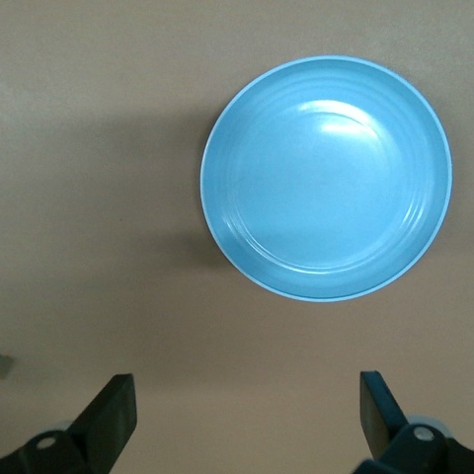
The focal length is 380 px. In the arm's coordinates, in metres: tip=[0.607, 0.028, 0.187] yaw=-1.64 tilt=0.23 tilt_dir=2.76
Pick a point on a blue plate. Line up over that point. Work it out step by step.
Blue plate: pixel (327, 163)
Spot straight below the gripper: (273, 238)
Offset right in the picture ≈ 0.045 m
Offset up in the picture ≈ 0.065 m
Picture right, in the arm's axes = (cos(yaw), sin(yaw)) = (cos(-1.64), sin(-1.64)) = (-0.069, -0.998)
Picture up, in the arm's axes = (-sin(yaw), cos(yaw)) = (0.998, -0.069)
Move = offset right × picture right + offset up × picture up = 0.045 × (-0.069, -0.998) + 0.065 × (0.998, -0.069) = (0.062, -0.049) m
New position = tip + move = (0.607, 0.028) + (0.062, -0.049) = (0.669, -0.021) m
Length of the move = √(0.062² + (-0.049)²) = 0.079 m
Already lined up (within 0.02 m)? 0.079 ≥ 0.02, so no
